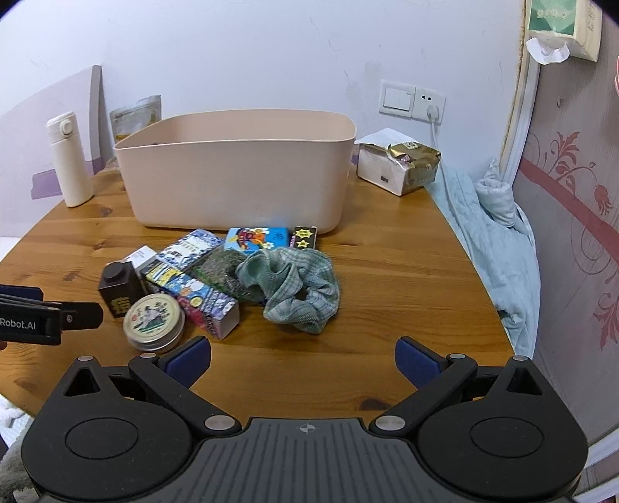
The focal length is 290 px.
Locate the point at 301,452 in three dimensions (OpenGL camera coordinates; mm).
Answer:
(-1, -35, -48)

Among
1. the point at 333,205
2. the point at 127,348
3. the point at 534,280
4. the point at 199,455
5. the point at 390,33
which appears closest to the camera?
the point at 199,455

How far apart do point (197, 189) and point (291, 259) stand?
0.15 meters

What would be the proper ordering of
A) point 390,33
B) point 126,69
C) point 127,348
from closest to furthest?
point 127,348, point 390,33, point 126,69

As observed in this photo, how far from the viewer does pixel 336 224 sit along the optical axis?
1.123 ft

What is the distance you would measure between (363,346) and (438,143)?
2.247 ft

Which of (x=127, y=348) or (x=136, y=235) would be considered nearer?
(x=127, y=348)

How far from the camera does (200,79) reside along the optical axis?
0.59 m

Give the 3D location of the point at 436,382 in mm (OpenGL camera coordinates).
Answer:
(37, -32, -74)

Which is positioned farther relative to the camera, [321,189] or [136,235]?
[136,235]

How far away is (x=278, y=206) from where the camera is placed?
30.5cm

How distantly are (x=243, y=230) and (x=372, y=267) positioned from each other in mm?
144

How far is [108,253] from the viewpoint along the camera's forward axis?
0.30 m

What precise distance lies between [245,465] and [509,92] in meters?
0.93

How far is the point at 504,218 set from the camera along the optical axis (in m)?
0.52

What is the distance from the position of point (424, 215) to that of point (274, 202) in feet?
0.77

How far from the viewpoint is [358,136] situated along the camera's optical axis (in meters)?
0.69

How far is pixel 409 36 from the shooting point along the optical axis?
49.6 cm

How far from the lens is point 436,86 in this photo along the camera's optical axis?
1.879 feet

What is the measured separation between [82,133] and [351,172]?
0.77m

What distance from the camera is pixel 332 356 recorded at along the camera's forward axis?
0.22 meters

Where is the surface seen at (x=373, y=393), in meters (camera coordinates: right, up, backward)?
(0.048, -0.088, -0.194)
